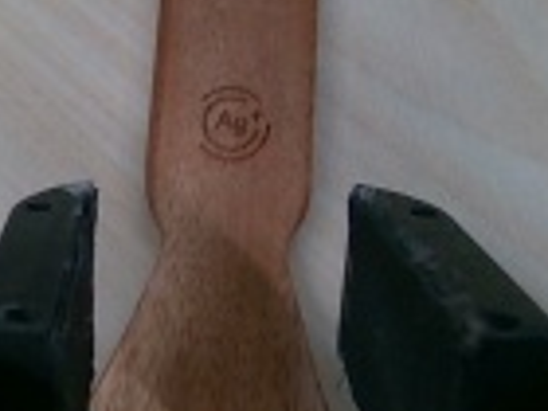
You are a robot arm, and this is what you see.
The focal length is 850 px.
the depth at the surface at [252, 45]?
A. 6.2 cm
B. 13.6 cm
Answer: B
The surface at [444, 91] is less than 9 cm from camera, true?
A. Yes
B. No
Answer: B
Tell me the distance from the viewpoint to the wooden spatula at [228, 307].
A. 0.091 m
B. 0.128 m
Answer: B
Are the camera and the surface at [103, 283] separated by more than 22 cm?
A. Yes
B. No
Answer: B
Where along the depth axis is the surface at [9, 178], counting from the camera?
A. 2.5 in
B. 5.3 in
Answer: B
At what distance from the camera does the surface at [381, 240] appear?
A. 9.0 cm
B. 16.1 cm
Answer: A
